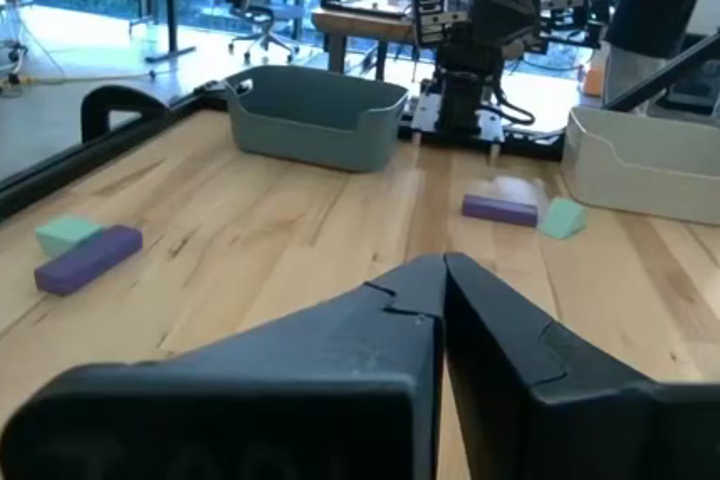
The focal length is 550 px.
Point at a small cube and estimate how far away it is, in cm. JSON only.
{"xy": [66, 276], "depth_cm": 35.7}
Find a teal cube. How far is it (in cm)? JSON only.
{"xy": [69, 229], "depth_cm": 40.3}
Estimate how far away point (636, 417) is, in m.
0.04
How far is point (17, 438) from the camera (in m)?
0.04
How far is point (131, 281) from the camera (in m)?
0.38
